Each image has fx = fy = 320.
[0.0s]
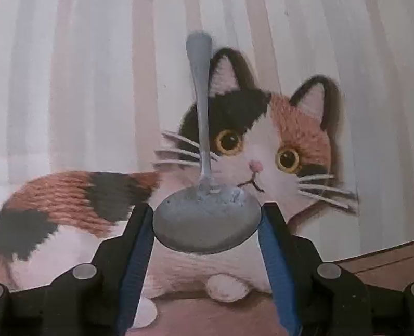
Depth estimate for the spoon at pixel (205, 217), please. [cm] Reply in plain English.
Around 12.8 centimetres.
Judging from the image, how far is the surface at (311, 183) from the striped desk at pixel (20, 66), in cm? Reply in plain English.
They're about 22.4 centimetres apart.
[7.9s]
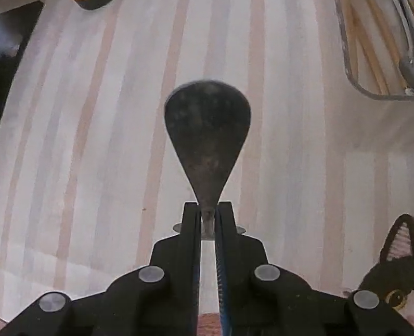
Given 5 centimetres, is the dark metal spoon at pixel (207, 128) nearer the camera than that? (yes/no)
no
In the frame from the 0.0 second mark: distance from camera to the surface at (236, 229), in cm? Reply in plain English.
Close to 12.5 centimetres.
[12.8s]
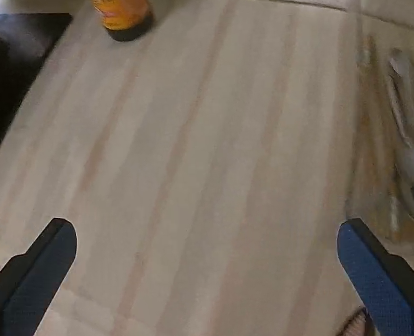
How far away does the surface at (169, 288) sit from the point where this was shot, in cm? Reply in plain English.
Estimated at 25.5 centimetres.
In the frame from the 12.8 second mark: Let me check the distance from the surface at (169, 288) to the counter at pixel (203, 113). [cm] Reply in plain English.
Straight line: 16.6 centimetres.
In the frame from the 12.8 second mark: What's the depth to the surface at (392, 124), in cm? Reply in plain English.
That's 27.3 centimetres.
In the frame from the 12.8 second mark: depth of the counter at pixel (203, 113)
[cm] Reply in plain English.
30.7 centimetres from the camera.
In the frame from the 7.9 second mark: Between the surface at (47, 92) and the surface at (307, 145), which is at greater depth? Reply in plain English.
The more distant is the surface at (47, 92).
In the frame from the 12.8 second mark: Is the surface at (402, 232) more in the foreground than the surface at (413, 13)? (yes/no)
yes
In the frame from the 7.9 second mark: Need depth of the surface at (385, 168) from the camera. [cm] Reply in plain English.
21.1 centimetres or so.
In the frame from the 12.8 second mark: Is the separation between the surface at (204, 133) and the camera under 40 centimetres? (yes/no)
yes
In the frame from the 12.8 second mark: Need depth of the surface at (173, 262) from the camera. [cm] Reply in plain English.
26.3 centimetres.
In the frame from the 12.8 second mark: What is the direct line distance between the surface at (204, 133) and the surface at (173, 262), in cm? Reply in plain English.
approx 12.1 centimetres
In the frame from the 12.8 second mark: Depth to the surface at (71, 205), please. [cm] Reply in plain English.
It's 29.2 centimetres away.
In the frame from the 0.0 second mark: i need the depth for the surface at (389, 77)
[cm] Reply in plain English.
Close to 19.9 centimetres.
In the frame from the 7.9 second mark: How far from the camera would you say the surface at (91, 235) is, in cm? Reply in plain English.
About 25.7 centimetres from the camera.
